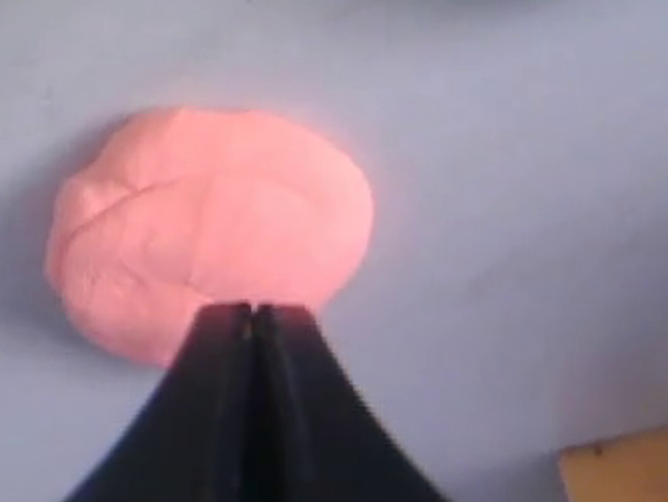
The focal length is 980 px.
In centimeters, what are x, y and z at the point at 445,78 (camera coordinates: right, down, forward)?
(1.7, -2.7, 15.1)

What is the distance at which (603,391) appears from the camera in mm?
184

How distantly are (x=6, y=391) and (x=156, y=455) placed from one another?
0.105 meters

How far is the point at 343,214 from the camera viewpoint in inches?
5.98

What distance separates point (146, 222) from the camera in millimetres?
146

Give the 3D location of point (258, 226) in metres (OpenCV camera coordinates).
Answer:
(-0.011, -0.004, 0.147)

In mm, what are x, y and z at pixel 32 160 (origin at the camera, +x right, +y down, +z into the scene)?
(-48, -14, 154)

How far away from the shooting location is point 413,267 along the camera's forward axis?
6.64 inches

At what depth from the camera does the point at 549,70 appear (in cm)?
15.1

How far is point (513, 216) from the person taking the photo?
164 millimetres

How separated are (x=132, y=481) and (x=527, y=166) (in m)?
0.098

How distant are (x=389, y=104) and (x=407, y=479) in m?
0.080

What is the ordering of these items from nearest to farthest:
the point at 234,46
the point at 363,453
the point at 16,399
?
the point at 363,453, the point at 234,46, the point at 16,399

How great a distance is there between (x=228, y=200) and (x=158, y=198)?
0.010m

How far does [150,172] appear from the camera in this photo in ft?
0.474

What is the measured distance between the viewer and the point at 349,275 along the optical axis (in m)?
0.160

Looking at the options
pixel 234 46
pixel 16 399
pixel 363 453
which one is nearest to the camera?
pixel 363 453

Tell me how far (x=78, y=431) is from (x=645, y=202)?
0.107 m

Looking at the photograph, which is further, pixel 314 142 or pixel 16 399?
pixel 16 399

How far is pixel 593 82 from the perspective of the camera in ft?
0.501

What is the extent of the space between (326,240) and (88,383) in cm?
5.7

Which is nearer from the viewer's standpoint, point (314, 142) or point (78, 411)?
point (314, 142)

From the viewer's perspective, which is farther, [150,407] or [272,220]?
[272,220]
